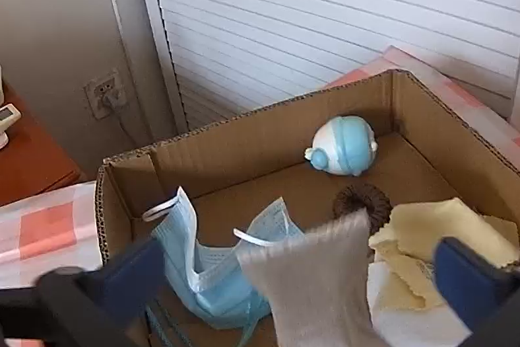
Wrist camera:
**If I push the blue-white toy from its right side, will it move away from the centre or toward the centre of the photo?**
Toward the centre.

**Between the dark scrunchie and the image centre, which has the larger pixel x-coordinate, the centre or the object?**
The object.

